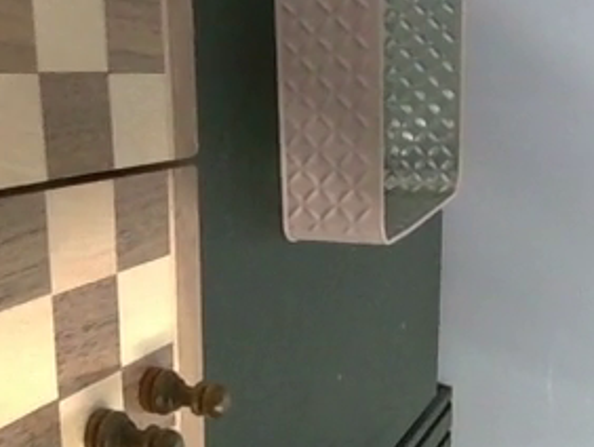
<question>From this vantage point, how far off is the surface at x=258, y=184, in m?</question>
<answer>about 0.389m</answer>
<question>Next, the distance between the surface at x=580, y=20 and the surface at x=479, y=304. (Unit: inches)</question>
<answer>about 10.0in</answer>
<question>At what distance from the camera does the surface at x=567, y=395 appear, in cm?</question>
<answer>about 76.9cm</answer>
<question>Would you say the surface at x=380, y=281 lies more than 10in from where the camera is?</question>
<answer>yes</answer>
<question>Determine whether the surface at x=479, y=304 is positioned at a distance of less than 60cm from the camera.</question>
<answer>no</answer>
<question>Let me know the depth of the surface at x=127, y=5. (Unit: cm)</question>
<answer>about 24.2cm</answer>
